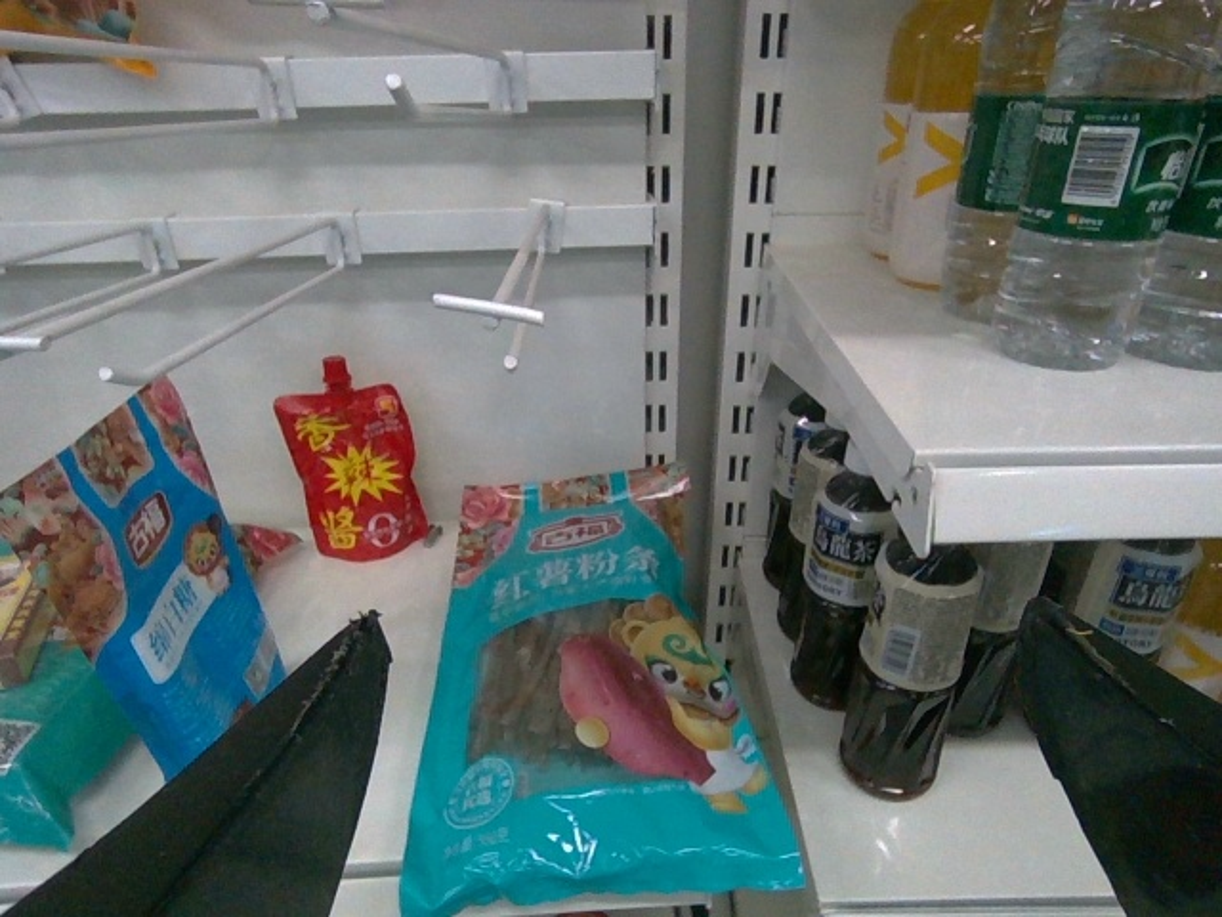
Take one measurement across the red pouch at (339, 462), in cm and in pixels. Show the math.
Real span: about 9.4 cm
Endpoints: (299, 475), (413, 439)
Span in pixels = sqrt((413 - 299)^2 + (475 - 439)^2) = 120 px
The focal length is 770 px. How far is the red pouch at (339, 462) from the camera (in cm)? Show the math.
Distance from the camera = focal length * real span / span in pixels = 770 * 9.4 / 120 = 60.3 cm
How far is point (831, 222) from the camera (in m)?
0.59
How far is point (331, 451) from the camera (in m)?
0.61
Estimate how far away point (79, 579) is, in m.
0.34
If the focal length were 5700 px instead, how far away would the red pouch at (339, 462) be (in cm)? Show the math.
Distance from the camera = focal length * real span / span in pixels = 5700 * 9.4 / 120 = 446.5 cm
